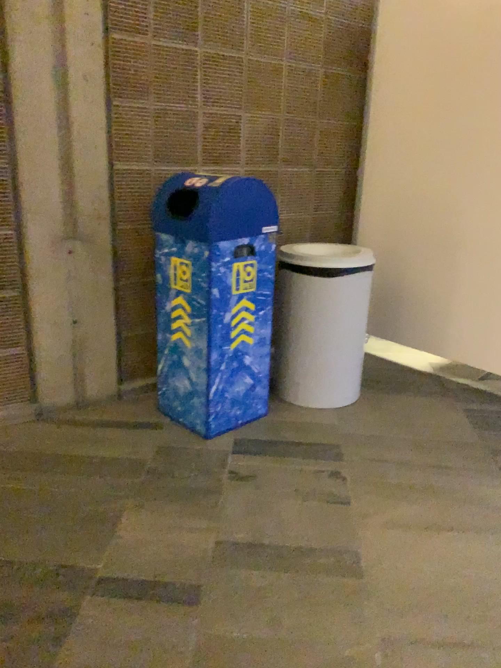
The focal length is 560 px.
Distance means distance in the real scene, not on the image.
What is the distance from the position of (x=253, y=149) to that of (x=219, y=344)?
1136mm

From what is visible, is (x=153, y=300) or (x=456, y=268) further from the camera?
(x=456, y=268)

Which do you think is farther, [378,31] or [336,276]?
[378,31]

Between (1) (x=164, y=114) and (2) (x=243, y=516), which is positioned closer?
(2) (x=243, y=516)

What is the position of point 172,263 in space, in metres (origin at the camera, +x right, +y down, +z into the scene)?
(-0.32, -0.26, 2.30)

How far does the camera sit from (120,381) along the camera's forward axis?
8.79 ft

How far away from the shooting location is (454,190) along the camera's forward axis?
2.77 metres

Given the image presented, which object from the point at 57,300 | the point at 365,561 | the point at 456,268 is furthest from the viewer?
the point at 456,268

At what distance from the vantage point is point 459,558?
1.70 metres

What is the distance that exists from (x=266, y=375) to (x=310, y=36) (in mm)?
1754

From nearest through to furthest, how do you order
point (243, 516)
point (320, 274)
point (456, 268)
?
point (243, 516) → point (320, 274) → point (456, 268)

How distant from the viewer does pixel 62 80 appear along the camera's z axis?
84.2 inches

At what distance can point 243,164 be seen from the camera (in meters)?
2.80

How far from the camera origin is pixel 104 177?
234 centimetres

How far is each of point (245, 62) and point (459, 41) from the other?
1.01 meters

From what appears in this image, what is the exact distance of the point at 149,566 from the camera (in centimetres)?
161

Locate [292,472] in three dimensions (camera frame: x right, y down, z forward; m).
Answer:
(0.16, 0.56, 2.14)

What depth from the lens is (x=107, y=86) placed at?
226cm

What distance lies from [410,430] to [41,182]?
1.88 metres

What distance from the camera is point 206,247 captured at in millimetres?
2111

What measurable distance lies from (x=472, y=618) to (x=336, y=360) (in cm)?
128

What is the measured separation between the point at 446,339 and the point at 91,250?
1.84 metres

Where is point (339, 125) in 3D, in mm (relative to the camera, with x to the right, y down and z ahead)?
(505, -1132, 3131)
